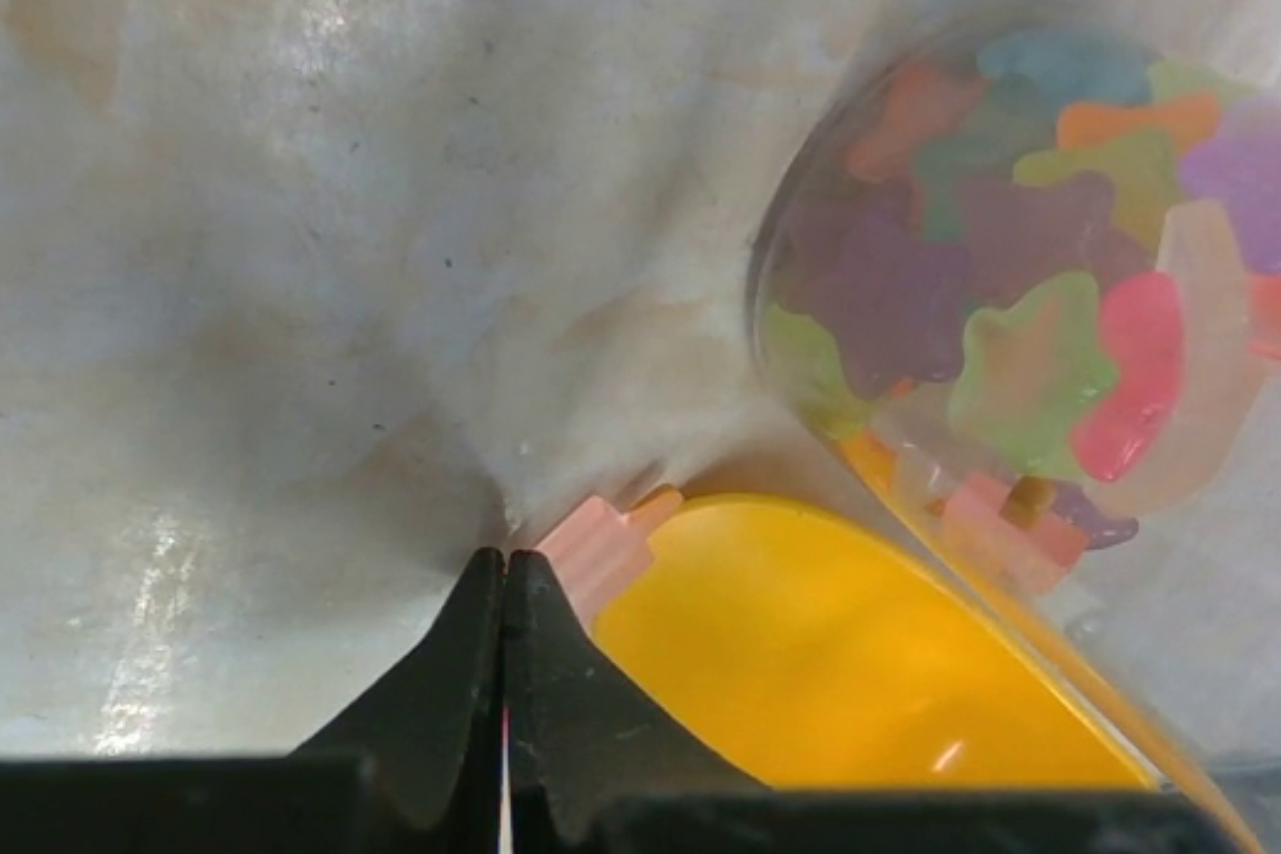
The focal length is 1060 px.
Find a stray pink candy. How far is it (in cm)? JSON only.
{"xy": [1115, 433], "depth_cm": 10.9}
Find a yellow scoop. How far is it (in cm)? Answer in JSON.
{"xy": [847, 683], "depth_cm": 18.3}
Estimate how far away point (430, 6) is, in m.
0.10
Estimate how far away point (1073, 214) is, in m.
0.11
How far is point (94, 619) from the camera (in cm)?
12.5
